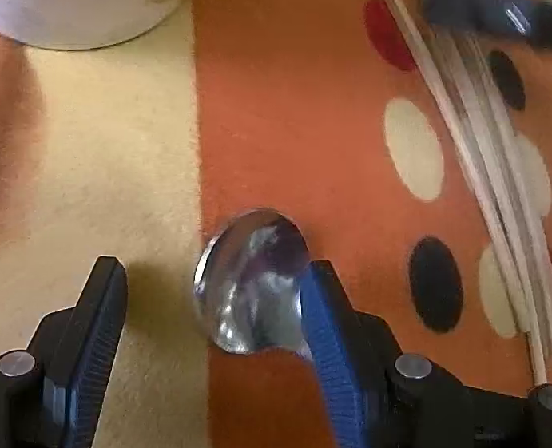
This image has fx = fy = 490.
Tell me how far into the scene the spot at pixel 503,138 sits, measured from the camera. 8.3 inches.
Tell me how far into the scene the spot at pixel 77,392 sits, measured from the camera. 3.0 inches.
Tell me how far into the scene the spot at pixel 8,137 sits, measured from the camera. 4.8 inches.
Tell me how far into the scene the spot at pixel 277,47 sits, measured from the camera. 6.7 inches.
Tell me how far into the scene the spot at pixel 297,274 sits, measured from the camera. 5.6 inches.
